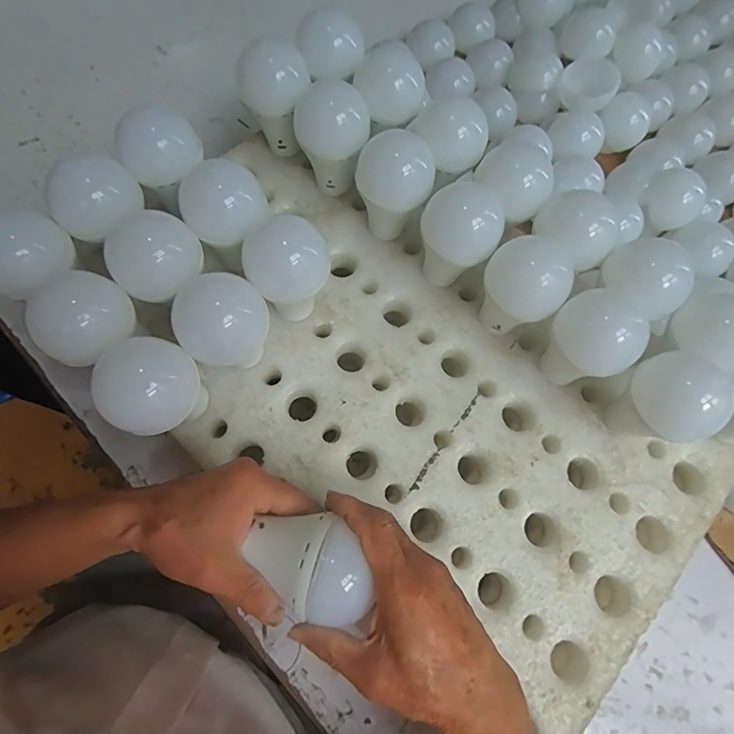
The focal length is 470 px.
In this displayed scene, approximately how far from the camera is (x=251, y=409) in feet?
1.262

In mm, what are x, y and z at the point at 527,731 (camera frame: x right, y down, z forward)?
(93, 212, 271)

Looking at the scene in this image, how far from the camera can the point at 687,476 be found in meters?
0.401

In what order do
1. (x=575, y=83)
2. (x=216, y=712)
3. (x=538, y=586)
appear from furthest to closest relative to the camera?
(x=575, y=83), (x=538, y=586), (x=216, y=712)

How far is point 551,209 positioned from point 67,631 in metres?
0.535

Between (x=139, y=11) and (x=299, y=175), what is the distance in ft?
1.794

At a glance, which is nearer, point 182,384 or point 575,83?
point 182,384

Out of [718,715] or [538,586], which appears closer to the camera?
[538,586]

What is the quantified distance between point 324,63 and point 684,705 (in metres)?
0.651

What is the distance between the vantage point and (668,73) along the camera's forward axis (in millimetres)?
636

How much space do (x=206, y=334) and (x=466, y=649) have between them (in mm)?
255

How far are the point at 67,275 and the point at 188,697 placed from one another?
29.2 cm

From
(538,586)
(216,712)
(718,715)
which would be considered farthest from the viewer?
(718,715)

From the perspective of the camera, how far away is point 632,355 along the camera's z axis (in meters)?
0.345

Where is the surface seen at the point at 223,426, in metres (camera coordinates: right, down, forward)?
(-0.118, 0.049, 0.383)

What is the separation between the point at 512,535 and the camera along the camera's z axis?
1.210 ft

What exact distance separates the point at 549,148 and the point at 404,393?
36.9cm

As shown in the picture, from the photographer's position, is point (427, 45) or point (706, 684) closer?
point (706, 684)

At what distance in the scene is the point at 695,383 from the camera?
33.1cm

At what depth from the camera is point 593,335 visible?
1.127 feet

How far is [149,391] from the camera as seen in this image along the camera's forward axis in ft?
1.003

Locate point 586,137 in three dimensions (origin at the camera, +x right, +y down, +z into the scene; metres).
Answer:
(0.261, -0.272, 0.553)

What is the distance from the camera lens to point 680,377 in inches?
13.10
